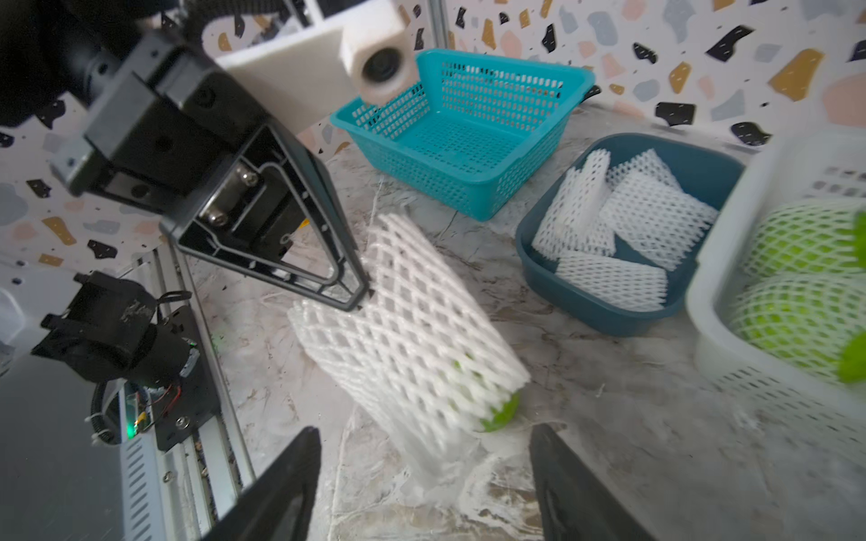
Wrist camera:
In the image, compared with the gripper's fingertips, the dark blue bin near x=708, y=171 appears higher.
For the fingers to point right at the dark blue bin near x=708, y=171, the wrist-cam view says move up.
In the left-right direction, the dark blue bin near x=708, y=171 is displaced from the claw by 31.8 centimetres right.
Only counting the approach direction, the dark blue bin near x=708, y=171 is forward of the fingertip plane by 29.5 centimetres.
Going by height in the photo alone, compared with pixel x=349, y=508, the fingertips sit higher.
